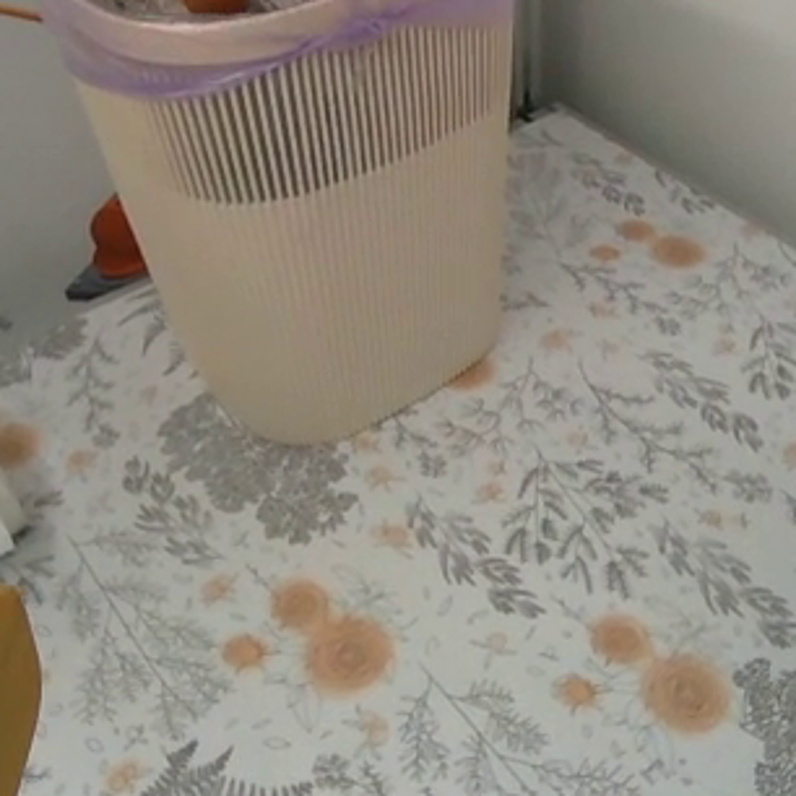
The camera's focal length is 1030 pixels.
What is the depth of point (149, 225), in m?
0.572
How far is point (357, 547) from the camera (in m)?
0.590
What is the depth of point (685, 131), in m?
0.918
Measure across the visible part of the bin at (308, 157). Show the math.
Actual size ≈ 22.5 cm
Opposite edges: (116, 187), (508, 106)
Size in the image = sqrt((508 - 116)^2 + (187 - 106)^2) = 400 px
